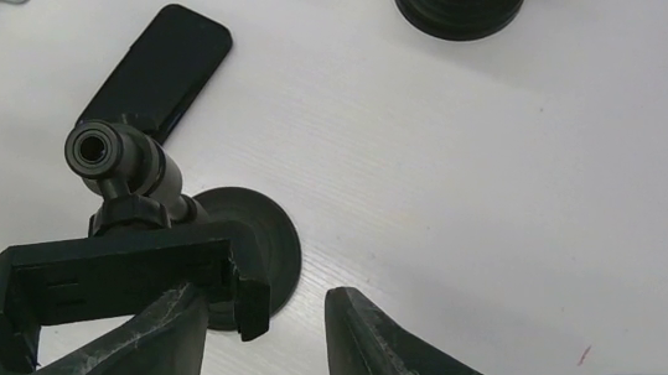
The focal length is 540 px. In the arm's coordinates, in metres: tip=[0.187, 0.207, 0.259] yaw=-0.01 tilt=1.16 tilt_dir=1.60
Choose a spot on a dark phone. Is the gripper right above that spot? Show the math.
Dark phone: pixel (176, 55)
Spot straight below the gripper: (263, 290)
Error right in the picture ≈ -0.105 m
Error up in the picture ≈ 0.246 m
Picture right, in the arm's axes = (cos(yaw), sin(yaw)) = (cos(-0.01), sin(-0.01)) = (1.000, -0.010)
Picture up, in the arm's axes = (-sin(yaw), cos(yaw)) = (0.010, 1.000)
Move = error right × picture right + error up × picture up = -0.105 × (1.000, -0.010) + 0.246 × (0.010, 1.000) = (-0.103, 0.247) m
New position = tip + move = (0.187, 0.207) + (-0.103, 0.247) = (0.084, 0.454) m
Distance to move = √((-0.103)² + 0.247²) = 0.268 m
Lined up (within 0.02 m)? 0.268 ≥ 0.02, so no
